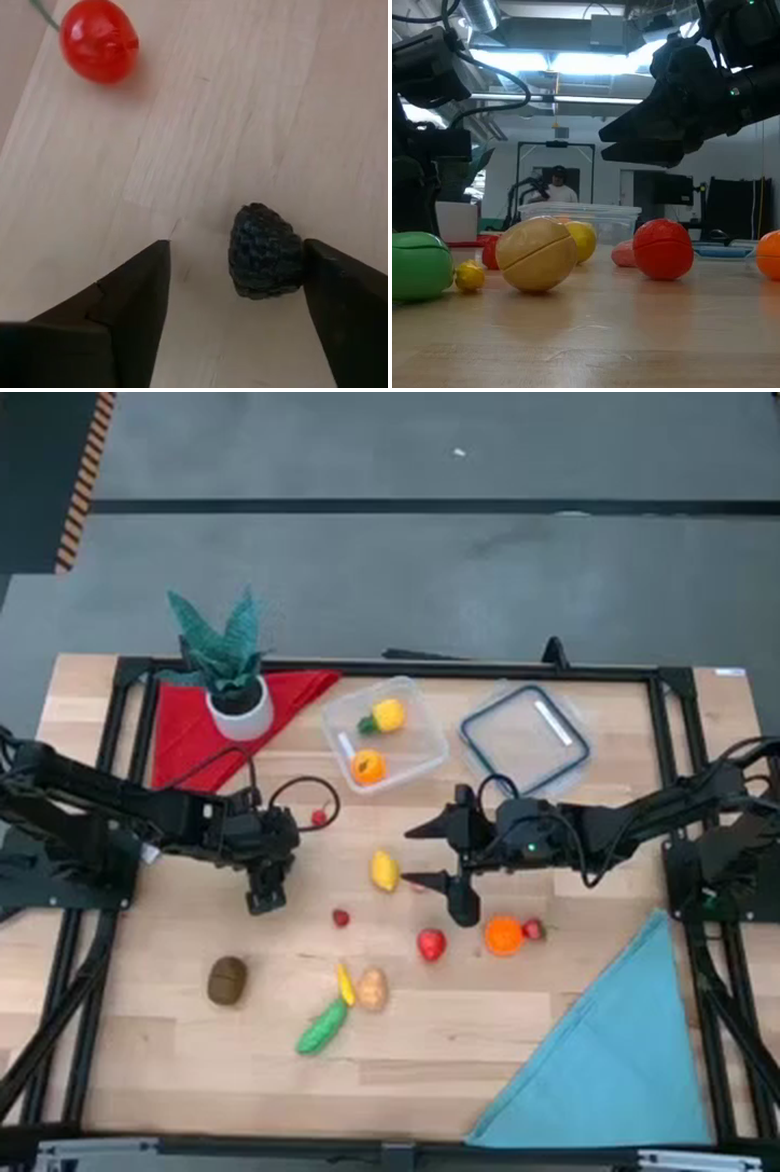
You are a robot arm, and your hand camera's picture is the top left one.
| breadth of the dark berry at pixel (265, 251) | 2.0 centimeters |
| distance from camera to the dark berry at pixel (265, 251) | 9.2 centimeters |
